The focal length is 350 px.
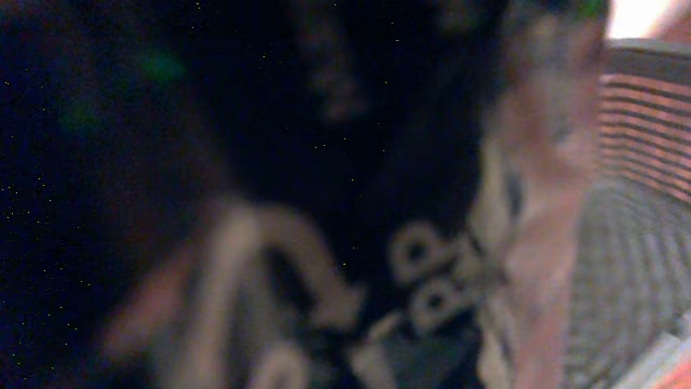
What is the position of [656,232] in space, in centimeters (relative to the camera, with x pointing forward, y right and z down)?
(52.7, 47.2, 5.7)

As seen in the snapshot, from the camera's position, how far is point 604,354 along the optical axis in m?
0.473

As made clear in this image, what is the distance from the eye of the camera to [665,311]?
46.9cm

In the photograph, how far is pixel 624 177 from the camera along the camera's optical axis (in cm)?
60.1

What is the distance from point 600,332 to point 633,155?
31.4 centimetres

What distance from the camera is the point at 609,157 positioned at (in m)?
0.627

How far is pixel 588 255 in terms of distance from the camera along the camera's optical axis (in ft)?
1.826

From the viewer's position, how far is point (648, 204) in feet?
1.821

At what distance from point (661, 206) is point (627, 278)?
133 millimetres

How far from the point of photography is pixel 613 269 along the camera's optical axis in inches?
20.83

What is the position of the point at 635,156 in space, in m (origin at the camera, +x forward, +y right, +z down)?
(0.594, 0.494, -0.067)

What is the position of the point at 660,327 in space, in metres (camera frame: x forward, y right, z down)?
(0.462, 0.417, 0.176)

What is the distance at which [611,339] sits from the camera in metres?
0.479

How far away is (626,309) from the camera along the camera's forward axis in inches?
19.35

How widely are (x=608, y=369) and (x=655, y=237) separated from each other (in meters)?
0.216
